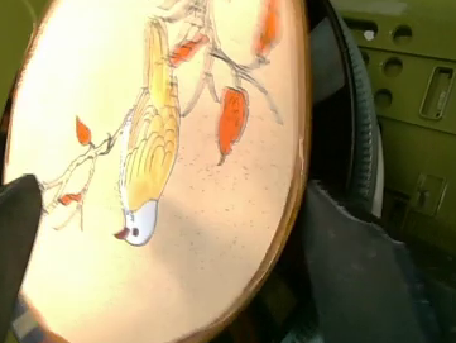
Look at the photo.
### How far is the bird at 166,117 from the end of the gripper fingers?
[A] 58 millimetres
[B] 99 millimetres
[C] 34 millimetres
A

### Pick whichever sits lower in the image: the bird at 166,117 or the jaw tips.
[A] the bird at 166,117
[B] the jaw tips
B

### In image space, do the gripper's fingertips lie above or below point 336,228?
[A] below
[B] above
B

